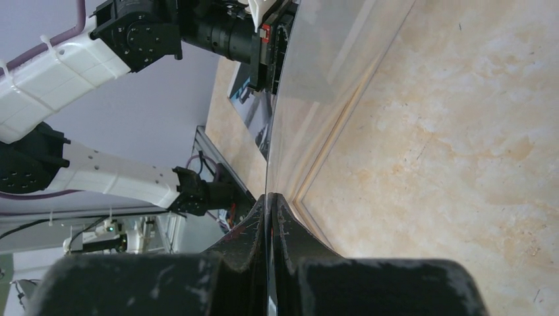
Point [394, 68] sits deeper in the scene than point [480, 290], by 7 centimeters.
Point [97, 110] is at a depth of 71 centimeters.
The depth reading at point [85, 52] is 31 centimeters.
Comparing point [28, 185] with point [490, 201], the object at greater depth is point [28, 185].
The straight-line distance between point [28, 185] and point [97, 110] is 39 centimeters.
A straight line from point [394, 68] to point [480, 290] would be 24 centimeters long.
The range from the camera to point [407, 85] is 31 centimeters.
